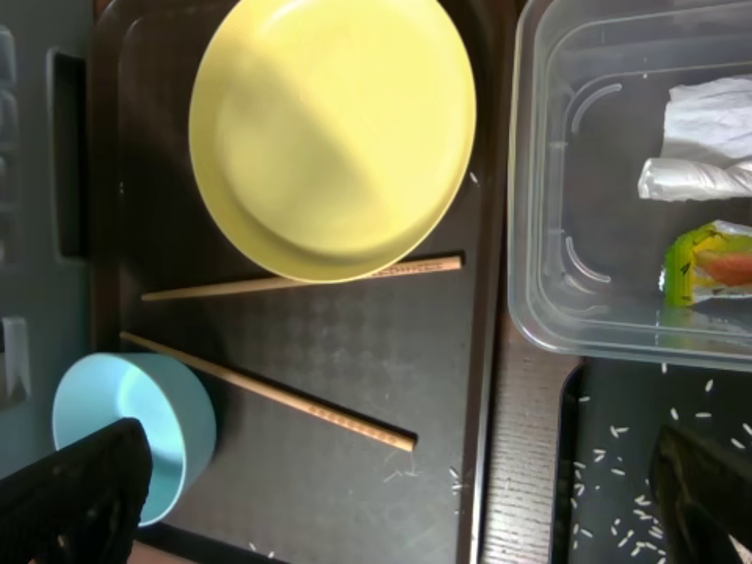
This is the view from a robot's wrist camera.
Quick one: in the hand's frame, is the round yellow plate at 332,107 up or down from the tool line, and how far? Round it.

up: 4cm

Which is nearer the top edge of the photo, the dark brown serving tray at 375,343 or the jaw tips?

the dark brown serving tray at 375,343

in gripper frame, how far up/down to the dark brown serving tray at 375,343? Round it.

down: 10cm

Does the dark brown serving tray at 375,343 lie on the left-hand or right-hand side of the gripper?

left

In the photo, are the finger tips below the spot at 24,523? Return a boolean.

false

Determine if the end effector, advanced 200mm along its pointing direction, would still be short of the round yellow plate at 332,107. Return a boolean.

true

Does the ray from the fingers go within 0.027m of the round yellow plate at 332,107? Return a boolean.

false

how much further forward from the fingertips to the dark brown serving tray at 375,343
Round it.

about 20cm

